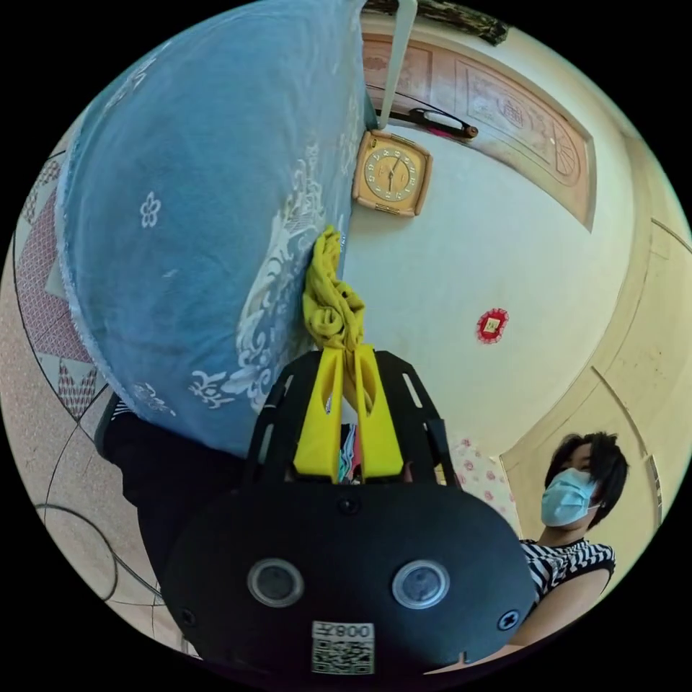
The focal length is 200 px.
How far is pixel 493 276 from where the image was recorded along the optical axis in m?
0.992

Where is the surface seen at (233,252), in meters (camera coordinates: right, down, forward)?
(-0.078, -0.067, 0.115)

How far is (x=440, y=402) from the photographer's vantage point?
162.5 centimetres

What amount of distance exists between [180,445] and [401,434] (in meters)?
0.354

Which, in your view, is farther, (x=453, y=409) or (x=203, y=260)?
(x=453, y=409)

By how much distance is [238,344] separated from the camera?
15.3 centimetres

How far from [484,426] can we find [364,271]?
6.752 feet

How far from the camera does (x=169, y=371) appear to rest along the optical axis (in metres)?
0.140

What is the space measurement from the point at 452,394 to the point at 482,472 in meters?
1.061

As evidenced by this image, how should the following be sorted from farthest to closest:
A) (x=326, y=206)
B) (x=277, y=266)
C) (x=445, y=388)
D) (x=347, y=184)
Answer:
(x=445, y=388) → (x=347, y=184) → (x=326, y=206) → (x=277, y=266)

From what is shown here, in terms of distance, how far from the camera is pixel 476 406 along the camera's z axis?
1643mm

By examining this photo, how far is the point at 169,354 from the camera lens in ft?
0.416

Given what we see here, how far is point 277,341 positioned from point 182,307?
0.129 m

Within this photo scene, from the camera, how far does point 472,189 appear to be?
0.734m

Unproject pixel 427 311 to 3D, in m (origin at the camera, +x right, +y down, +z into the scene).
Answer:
(0.489, -0.244, 1.166)

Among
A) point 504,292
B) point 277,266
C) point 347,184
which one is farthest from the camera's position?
point 504,292

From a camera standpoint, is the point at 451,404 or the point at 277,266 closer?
the point at 277,266

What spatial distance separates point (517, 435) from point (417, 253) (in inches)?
107.92

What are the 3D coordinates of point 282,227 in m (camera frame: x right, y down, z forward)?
(-0.068, -0.127, 0.179)

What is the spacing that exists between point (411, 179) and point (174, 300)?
3.535ft

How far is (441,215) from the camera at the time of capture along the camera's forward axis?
2.780ft

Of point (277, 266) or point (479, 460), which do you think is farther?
point (479, 460)

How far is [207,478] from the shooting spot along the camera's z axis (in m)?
0.212
